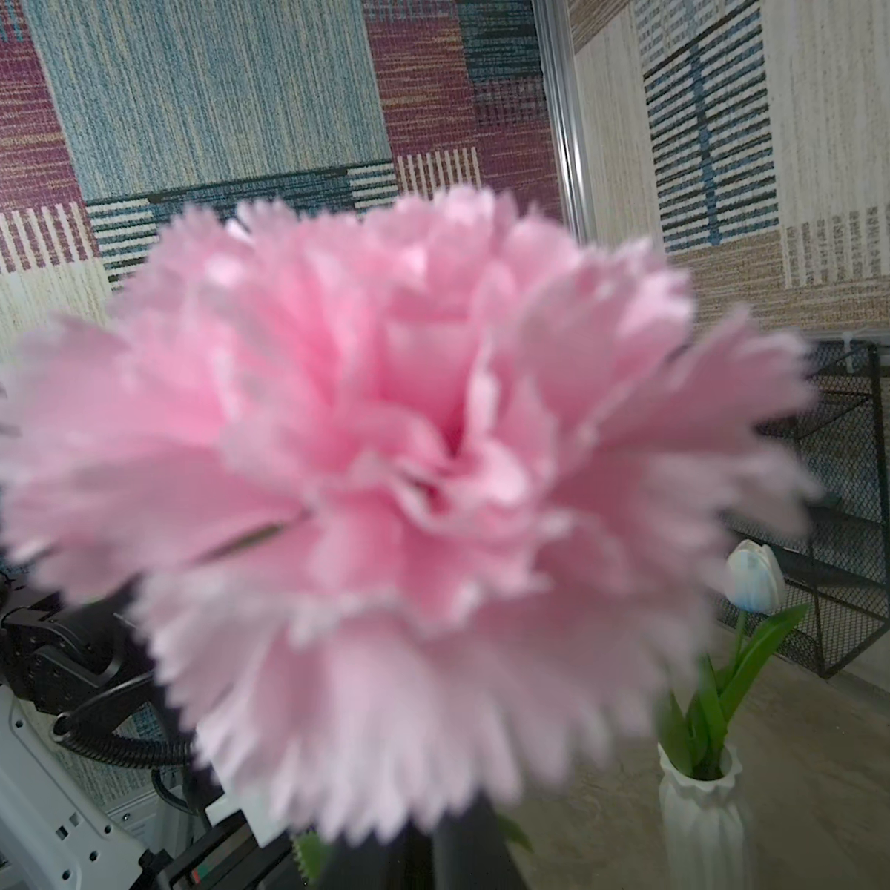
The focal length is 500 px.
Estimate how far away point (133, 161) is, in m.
0.609
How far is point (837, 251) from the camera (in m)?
0.515
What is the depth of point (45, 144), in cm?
57.8
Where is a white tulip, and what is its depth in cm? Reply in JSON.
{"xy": [755, 572], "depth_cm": 32.8}
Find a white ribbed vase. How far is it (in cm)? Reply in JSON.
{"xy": [705, 811], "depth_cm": 34.1}
